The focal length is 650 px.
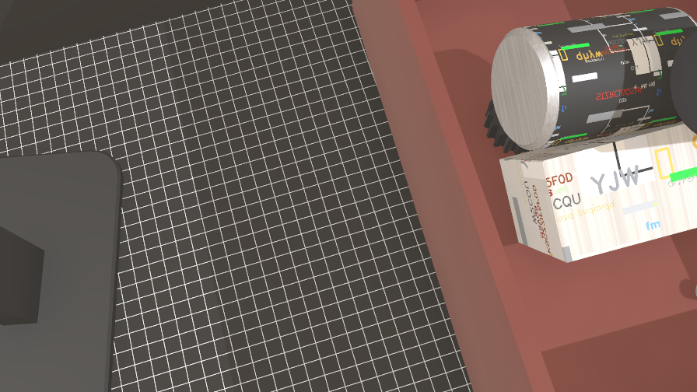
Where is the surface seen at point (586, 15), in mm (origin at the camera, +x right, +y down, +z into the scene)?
(203, -154, 555)

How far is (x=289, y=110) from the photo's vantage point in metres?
0.539

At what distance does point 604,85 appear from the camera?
14.39 inches

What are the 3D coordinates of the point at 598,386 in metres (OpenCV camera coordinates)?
(0.174, 0.133, 0.452)

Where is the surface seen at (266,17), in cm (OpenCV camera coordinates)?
(-7.2, -15.7, 57.1)

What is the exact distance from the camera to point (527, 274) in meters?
0.481

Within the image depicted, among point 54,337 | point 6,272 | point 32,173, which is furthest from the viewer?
point 32,173

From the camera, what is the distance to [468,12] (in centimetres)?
56.1

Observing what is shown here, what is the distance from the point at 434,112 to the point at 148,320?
0.274 metres

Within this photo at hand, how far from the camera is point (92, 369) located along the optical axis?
46.3 cm

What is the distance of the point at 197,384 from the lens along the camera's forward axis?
466 mm

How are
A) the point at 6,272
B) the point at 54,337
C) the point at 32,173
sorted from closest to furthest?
1. the point at 6,272
2. the point at 54,337
3. the point at 32,173

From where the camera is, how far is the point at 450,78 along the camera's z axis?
54.0cm

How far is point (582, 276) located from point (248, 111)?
0.961ft

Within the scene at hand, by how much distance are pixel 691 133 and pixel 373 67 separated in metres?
0.244

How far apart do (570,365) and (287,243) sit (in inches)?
8.80

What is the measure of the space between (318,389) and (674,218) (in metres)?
0.262

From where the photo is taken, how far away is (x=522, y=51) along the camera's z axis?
379 mm

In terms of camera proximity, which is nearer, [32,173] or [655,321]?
[655,321]

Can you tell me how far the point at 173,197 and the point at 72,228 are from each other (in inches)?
3.08

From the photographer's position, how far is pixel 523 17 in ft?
1.829

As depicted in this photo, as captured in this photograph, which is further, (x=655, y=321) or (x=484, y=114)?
(x=484, y=114)

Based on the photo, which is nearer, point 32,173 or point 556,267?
point 556,267
